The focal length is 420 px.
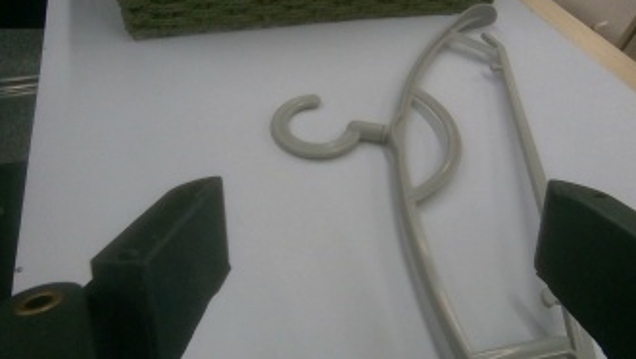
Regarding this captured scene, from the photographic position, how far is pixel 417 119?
32.0 cm

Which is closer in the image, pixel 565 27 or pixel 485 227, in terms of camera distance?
pixel 485 227

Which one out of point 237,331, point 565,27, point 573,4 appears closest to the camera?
point 237,331

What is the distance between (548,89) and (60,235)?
1.279 feet

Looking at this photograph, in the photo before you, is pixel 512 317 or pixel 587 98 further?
pixel 587 98

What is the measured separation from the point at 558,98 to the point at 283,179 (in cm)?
26.2

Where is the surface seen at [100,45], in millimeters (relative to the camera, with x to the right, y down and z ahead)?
(-174, -109, 344)

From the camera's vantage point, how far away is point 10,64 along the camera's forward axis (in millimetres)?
1299

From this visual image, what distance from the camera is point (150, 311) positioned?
2.66 inches

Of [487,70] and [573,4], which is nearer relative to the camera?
[487,70]

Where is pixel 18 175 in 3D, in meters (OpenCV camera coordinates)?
(-0.303, -0.004, 0.440)

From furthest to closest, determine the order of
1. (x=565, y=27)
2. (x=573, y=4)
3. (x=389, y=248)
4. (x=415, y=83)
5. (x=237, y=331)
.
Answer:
(x=573, y=4)
(x=565, y=27)
(x=415, y=83)
(x=389, y=248)
(x=237, y=331)

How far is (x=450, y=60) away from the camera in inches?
15.00

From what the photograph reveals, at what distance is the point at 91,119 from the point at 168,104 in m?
0.050

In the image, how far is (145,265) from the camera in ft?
0.216

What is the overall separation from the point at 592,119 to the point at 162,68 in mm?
360

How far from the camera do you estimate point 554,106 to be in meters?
0.350

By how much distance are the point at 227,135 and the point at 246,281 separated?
11.1 centimetres

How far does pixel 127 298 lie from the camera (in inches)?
2.63

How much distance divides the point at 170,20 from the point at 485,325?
32.5 centimetres

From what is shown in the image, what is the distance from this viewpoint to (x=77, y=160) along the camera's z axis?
0.873 feet

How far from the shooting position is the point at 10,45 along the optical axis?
135.1cm

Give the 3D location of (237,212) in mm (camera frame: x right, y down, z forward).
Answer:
(-47, 19, 250)
